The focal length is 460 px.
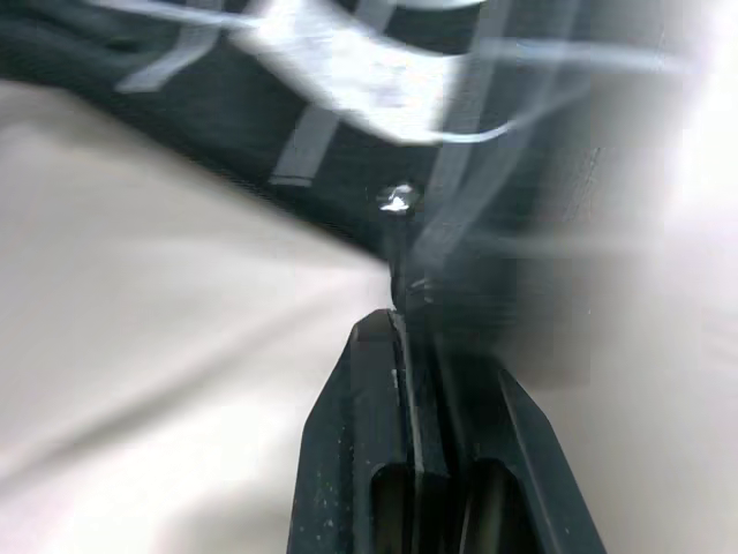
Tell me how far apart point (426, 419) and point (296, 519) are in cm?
2.1

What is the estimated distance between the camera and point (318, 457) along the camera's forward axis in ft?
0.192

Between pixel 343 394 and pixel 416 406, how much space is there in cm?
1.1

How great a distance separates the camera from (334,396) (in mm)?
66

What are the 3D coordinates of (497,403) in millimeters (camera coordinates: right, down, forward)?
(19, 18, 64)

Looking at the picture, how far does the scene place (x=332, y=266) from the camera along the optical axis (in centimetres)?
10.2

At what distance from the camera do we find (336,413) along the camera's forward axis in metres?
0.064

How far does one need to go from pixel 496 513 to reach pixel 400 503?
0.012 meters

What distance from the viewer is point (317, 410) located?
65mm

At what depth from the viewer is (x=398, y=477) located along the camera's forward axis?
0.056 metres

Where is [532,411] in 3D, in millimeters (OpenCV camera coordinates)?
(24, 19, 65)

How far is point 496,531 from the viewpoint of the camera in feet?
0.191

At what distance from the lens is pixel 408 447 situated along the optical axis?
0.191 ft

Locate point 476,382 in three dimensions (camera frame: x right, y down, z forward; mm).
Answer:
(16, 15, 66)

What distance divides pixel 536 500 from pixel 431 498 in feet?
0.042

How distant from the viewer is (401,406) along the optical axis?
0.208 feet
